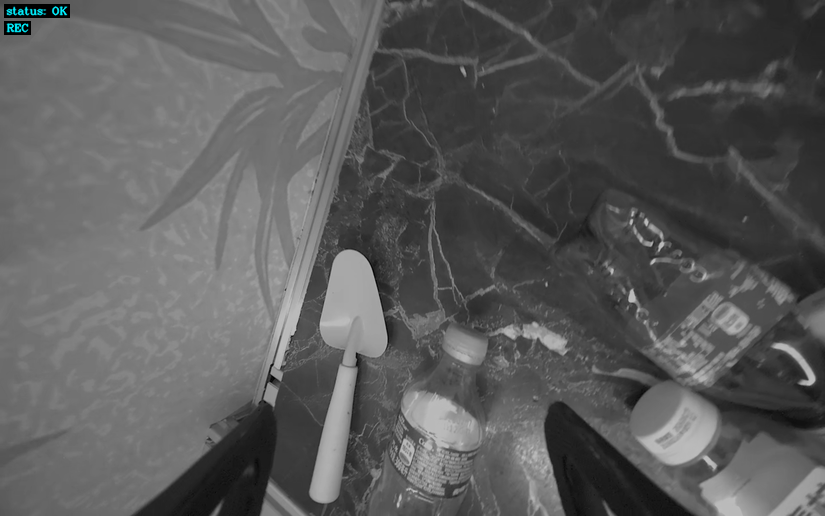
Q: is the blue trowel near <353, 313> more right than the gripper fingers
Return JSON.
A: {"estimate": false}
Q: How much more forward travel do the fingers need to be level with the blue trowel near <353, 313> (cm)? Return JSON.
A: {"estimate_cm": 16.0}
